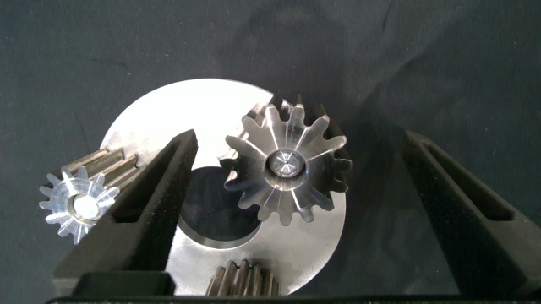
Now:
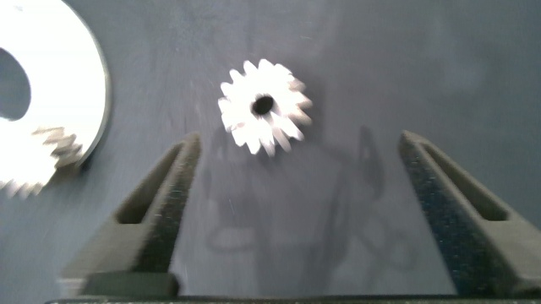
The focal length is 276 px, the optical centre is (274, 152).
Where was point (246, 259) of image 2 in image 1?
out of view
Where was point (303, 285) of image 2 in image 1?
out of view
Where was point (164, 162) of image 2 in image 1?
on the gripper
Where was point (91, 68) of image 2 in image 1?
[327, 231]
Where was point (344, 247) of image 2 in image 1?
out of view
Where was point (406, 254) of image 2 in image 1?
out of view
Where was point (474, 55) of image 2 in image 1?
out of view
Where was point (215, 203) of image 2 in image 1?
out of view
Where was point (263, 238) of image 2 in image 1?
out of view
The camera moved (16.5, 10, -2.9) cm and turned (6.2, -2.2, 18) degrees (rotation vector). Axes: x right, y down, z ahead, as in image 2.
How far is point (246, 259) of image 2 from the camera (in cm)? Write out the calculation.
Match in image 1: out of view, so can't triangulate
Estimated depth ~ 20.5 cm
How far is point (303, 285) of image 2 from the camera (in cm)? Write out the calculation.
Match in image 1: out of view, so can't triangulate
Estimated depth ~ 20.8 cm
